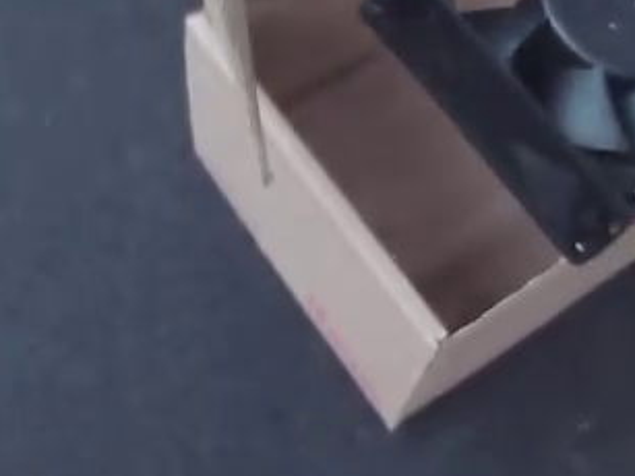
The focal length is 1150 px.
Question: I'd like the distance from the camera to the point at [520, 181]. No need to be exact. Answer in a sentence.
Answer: The distance between the lens and the point at [520, 181] is 30 cm.

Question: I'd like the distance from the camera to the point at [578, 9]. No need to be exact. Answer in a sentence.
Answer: The distance between the lens and the point at [578, 9] is 28 cm.

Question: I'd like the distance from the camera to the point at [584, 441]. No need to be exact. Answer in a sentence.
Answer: The distance between the lens and the point at [584, 441] is 39 cm.

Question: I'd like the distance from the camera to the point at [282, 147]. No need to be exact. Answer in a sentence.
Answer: The distance between the lens and the point at [282, 147] is 33 cm.

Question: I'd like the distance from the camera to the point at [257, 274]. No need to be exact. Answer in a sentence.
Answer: The distance between the lens and the point at [257, 274] is 40 cm.

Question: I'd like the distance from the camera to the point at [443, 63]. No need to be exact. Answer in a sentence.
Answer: The distance between the lens and the point at [443, 63] is 30 cm.

